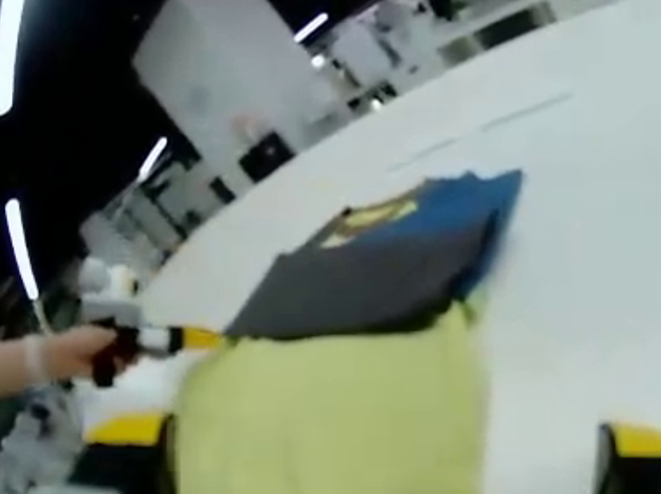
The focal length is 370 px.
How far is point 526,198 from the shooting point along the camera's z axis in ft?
0.845

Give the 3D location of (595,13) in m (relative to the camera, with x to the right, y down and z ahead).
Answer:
(0.622, -0.589, 0.588)

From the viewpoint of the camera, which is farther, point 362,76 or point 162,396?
point 362,76

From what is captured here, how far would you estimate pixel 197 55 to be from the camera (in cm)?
276.3

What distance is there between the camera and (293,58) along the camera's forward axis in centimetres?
317.8

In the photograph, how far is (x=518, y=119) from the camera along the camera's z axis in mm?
382

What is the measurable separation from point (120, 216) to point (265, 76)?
3.913m

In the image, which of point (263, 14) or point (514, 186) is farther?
point (263, 14)

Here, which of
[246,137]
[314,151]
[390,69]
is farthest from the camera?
[246,137]

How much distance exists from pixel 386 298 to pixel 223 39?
10.402ft

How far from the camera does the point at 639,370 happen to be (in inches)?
4.23

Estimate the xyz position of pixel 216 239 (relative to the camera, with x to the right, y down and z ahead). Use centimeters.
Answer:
(-37.0, -2.5, 115.1)

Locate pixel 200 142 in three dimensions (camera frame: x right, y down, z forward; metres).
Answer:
(-1.278, -0.998, 3.316)

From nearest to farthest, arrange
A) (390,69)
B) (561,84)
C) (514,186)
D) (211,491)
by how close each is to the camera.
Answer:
(211,491) → (514,186) → (561,84) → (390,69)

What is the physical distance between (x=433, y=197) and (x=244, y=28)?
10.783 feet

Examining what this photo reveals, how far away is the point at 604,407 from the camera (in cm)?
10.9

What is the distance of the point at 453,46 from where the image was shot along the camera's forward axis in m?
2.285

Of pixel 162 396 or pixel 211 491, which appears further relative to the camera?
pixel 162 396

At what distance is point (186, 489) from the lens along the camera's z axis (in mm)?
246

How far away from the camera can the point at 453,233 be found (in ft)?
0.887

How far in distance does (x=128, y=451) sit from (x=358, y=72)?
2685 millimetres

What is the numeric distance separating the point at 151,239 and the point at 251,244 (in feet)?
18.541

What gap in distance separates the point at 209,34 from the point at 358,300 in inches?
123.20
